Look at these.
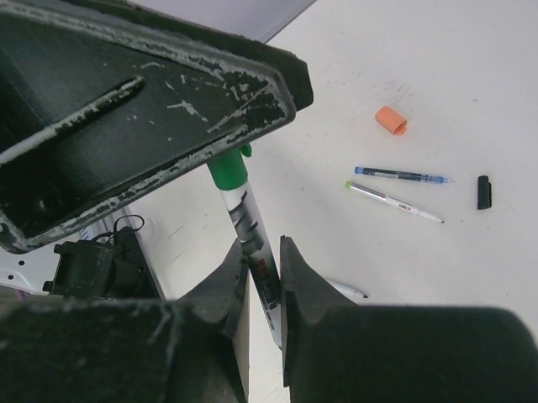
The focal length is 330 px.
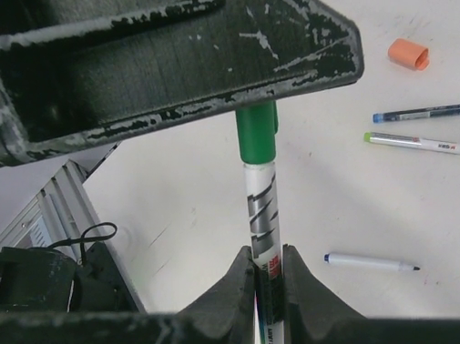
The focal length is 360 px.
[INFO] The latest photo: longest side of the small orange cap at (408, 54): 46 mm
